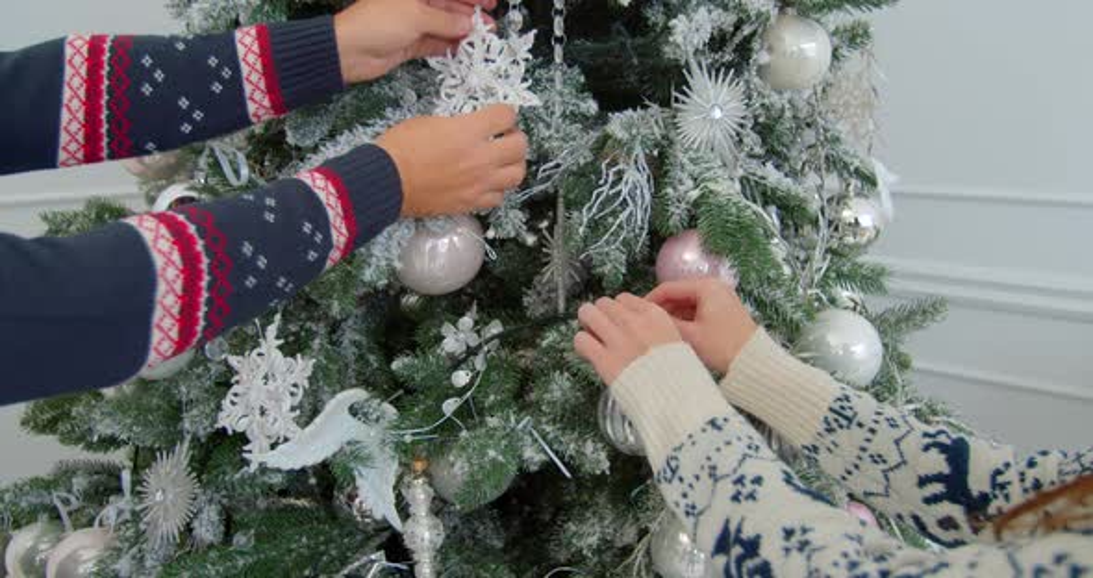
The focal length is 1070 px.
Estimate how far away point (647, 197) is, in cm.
92.4
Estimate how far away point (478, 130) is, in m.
0.893
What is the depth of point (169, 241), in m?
0.746
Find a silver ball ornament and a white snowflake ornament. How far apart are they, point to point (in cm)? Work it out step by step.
Silver ball ornament: pixel (443, 256), depth ~ 92.9 cm
White snowflake ornament: pixel (265, 393), depth ~ 92.0 cm
Difference in the image plane ~ 19.3 cm
Depth difference = 92.9 - 92.0 = 0.9 cm
Distance = sqrt(difference in the image plane**2 + depth difference**2) = sqrt(19.3**2 + 0.9**2) = 19.3 cm
